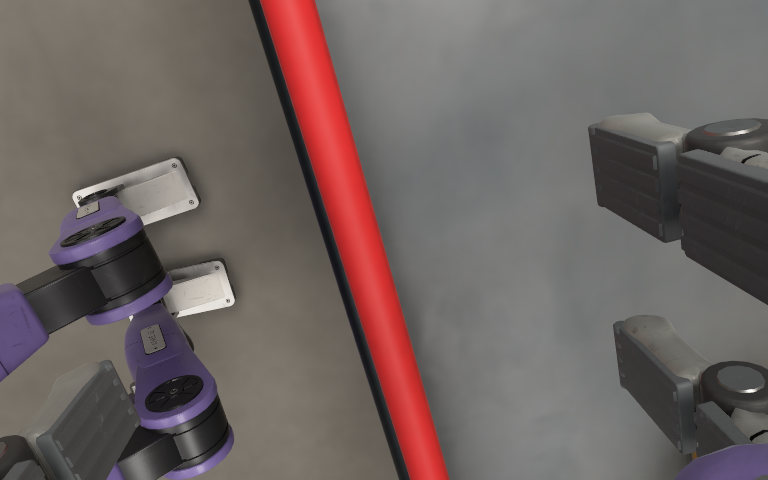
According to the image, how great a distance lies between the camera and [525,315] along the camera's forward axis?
259mm

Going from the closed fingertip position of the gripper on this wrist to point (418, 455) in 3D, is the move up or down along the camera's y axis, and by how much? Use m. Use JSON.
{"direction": "down", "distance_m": 0.073}

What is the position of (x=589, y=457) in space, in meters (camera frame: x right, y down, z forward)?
(0.108, 0.114, 0.291)

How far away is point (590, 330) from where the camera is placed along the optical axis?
0.265 meters

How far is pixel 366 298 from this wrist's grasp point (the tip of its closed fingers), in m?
0.075

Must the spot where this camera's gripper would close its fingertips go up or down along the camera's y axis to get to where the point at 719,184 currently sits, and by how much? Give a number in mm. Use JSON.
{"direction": "up", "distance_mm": 31}

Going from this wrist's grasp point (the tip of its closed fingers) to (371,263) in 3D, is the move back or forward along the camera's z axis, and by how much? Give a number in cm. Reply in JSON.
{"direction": "forward", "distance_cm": 6.9}

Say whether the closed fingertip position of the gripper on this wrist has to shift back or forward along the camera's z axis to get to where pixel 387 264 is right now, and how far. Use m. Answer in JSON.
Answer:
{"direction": "forward", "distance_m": 0.077}

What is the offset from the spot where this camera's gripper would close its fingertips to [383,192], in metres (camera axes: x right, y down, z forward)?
(0.005, -0.043, 0.089)

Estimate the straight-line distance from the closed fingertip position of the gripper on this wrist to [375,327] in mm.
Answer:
80

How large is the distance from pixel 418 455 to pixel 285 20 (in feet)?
0.611

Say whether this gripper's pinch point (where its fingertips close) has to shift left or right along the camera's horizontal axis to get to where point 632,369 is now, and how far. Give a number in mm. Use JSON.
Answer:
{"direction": "right", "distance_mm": 69}

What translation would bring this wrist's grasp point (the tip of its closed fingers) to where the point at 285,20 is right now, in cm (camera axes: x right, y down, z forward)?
(-2.7, -9.5, 3.8)

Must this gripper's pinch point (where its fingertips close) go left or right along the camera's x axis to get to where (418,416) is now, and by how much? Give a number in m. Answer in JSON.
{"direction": "right", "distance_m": 0.020}

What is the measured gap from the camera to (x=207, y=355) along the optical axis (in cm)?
114.7

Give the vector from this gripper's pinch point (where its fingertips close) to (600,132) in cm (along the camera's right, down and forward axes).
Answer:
(5.4, -4.7, -2.1)

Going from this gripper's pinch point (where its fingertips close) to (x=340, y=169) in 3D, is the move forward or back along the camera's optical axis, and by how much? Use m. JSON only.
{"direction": "forward", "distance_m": 0.056}

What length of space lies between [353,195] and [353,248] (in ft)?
0.068

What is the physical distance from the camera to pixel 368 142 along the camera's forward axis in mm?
226
